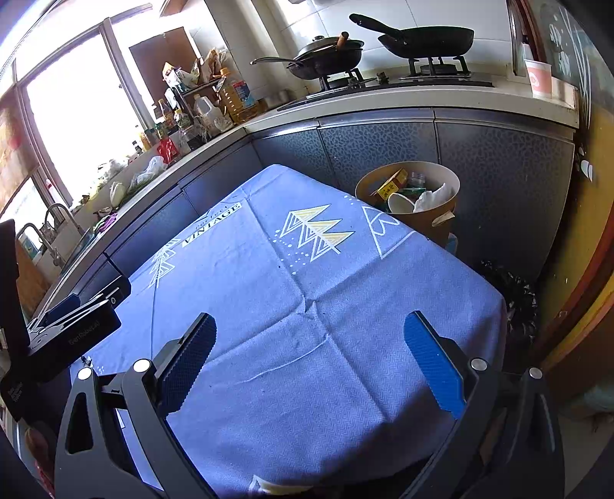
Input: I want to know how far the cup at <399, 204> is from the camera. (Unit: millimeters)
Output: about 399 millimeters
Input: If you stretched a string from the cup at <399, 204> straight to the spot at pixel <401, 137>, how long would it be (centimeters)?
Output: about 25.8 centimeters
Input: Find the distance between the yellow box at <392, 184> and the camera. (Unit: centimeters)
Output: about 40.2 centimeters
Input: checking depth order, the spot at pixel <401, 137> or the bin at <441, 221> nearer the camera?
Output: the bin at <441, 221>
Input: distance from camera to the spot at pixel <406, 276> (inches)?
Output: about 9.6 inches
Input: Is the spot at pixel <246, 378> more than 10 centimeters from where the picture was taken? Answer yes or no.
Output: yes
